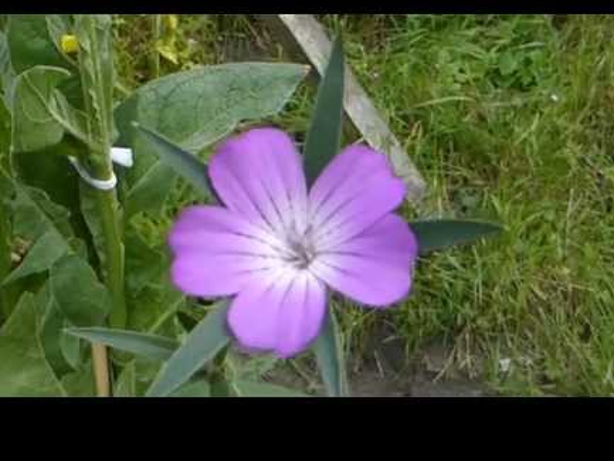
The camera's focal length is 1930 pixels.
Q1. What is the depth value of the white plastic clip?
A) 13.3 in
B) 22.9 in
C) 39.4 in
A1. B

